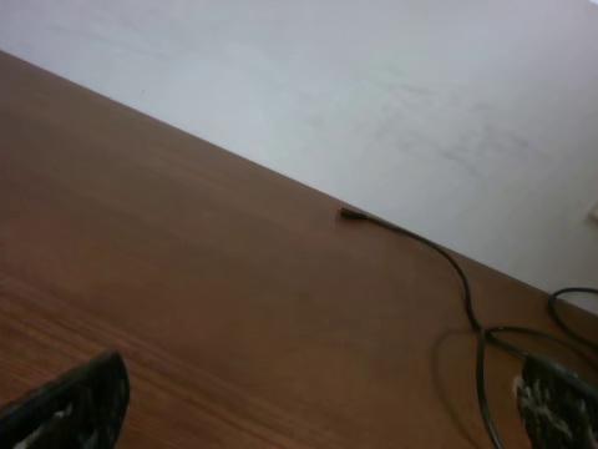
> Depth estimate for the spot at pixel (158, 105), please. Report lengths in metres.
0.638 m.
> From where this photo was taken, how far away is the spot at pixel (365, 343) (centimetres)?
37.5 cm.
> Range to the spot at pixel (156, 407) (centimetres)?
26.1 cm.
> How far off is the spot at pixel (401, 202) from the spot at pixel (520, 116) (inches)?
7.9 in.
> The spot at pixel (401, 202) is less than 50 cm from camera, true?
No.
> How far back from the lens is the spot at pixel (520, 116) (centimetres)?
52.6 cm.
